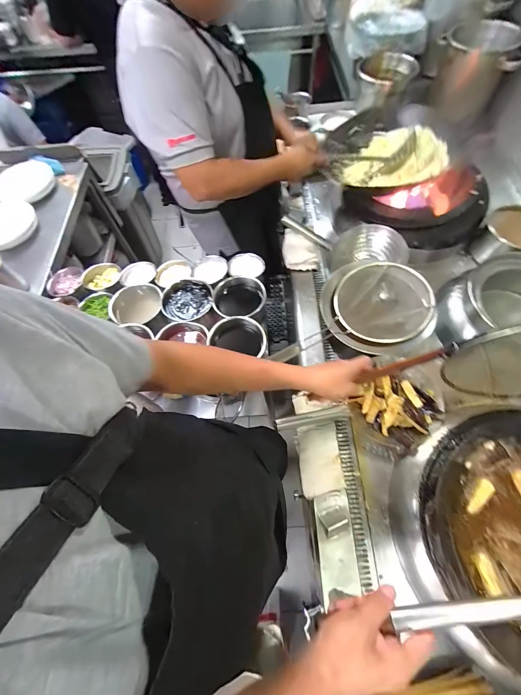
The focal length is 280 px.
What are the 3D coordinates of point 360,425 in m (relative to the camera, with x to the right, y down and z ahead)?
(0.275, 0.214, 0.776)

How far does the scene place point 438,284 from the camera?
1037 mm

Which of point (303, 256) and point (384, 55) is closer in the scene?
point (303, 256)

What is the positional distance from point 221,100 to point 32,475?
2.972 feet

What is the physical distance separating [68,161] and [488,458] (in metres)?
1.84

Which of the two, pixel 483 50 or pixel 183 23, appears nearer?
pixel 183 23

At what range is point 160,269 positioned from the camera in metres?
0.96

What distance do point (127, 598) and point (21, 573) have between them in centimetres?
7.1

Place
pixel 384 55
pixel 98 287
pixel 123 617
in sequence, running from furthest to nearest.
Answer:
pixel 384 55, pixel 98 287, pixel 123 617

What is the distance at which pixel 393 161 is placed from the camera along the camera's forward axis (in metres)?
0.93

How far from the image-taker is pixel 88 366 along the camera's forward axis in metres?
0.23

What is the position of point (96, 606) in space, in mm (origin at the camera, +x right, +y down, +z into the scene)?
(-93, 147, 161)

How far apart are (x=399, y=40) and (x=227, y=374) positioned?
1.67m

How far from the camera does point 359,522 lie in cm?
70.3

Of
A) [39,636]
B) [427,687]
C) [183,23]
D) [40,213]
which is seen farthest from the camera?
[40,213]

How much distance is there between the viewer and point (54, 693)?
0.14 m

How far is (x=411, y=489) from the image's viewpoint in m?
0.69

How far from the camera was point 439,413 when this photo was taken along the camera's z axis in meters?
0.70

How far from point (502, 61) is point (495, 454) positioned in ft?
4.68

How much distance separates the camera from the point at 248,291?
0.91m

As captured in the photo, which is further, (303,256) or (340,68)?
(340,68)

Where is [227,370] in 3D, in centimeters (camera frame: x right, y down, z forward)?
(-5.5, 3.9, 47.2)

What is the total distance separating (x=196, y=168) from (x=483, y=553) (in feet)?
3.36
